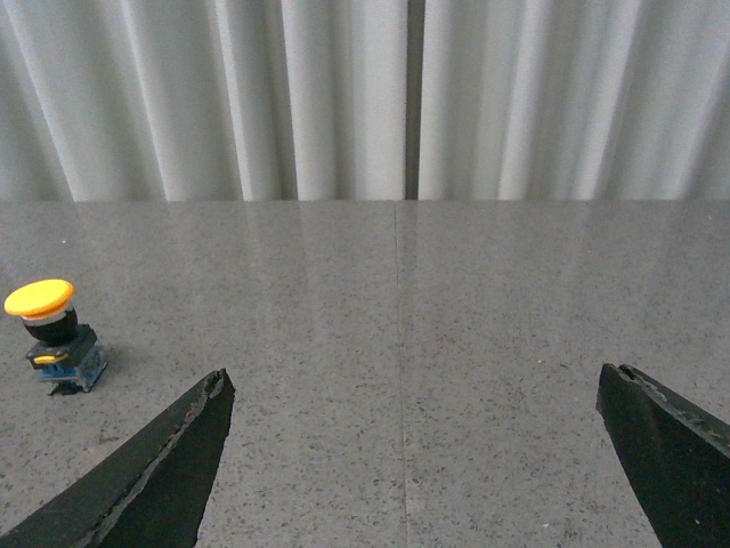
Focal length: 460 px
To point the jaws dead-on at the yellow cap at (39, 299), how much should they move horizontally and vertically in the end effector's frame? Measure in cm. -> Left by 21.7 cm, down by 8.6 cm.
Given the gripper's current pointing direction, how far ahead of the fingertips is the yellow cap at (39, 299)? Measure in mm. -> 166 mm.
